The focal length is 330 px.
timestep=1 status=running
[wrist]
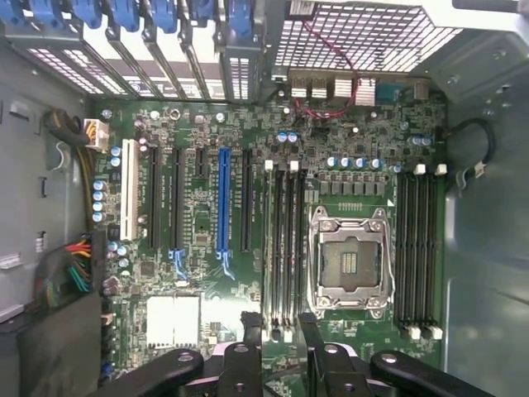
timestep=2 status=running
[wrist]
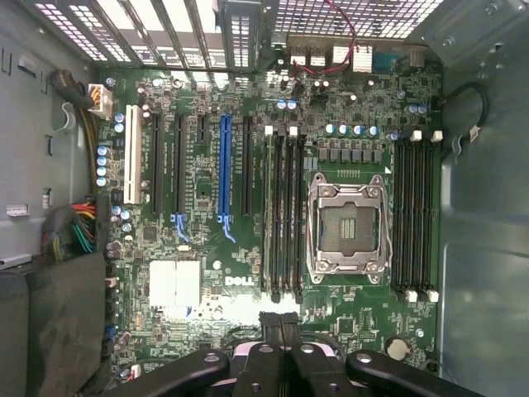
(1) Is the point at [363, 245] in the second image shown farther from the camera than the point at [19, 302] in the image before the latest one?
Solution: Yes.
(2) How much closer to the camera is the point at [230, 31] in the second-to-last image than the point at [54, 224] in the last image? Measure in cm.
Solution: 4.4cm.
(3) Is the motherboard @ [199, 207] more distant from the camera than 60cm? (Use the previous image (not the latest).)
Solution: No.
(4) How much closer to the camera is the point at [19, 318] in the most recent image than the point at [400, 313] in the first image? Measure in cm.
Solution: 12.4cm.
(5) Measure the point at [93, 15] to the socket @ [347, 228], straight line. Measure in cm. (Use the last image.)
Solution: About 25.8cm.
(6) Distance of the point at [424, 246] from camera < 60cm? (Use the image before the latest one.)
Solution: Yes.
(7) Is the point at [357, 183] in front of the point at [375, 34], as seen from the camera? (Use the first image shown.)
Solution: No.
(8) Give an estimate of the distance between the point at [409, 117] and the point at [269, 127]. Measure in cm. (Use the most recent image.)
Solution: About 13.9cm.
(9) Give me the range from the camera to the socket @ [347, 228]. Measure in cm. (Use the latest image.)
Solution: About 30.5cm.
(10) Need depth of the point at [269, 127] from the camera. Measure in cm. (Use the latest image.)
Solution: About 28.5cm.
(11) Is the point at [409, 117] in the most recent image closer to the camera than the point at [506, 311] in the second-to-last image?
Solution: No.
